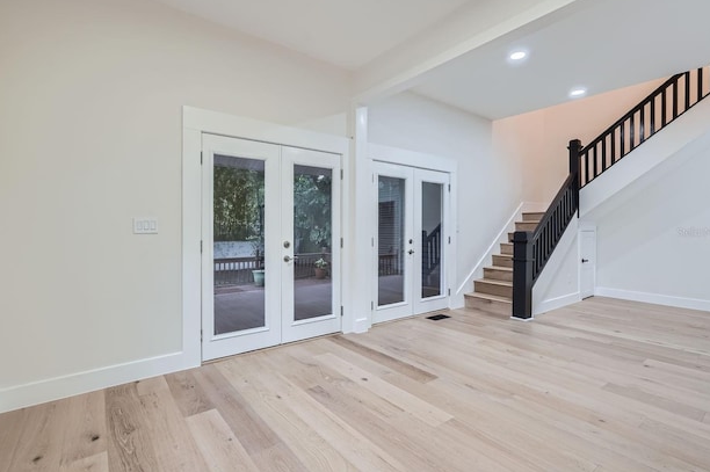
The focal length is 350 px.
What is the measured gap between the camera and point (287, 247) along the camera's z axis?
3.59 meters

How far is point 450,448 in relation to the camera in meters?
1.96

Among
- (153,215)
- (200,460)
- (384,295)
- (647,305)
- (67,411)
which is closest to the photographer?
(200,460)

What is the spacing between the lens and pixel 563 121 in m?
6.71

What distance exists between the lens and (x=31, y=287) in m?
2.41

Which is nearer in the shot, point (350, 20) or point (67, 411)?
point (67, 411)

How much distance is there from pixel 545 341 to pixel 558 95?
317 centimetres

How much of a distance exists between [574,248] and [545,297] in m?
1.18

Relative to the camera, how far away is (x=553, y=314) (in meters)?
4.92

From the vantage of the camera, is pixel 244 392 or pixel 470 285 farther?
pixel 470 285

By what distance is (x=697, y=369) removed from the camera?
3048 mm

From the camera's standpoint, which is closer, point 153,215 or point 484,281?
point 153,215

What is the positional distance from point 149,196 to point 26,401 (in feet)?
5.34

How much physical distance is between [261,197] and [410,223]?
2126 millimetres

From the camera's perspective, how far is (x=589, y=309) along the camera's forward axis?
527 centimetres

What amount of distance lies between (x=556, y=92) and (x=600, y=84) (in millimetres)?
467

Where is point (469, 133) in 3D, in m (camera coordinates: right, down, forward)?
(1.79, -1.60, 5.45)

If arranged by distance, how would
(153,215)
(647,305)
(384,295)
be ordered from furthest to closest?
1. (647,305)
2. (384,295)
3. (153,215)

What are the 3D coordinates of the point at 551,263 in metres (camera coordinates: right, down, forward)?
(2.90, 0.41, 5.16)

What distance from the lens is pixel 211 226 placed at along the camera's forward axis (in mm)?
3134

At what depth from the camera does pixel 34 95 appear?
2.39 m

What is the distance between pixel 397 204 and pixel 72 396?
3708 mm

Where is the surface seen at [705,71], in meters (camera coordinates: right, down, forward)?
(4.61, -2.17, 4.59)
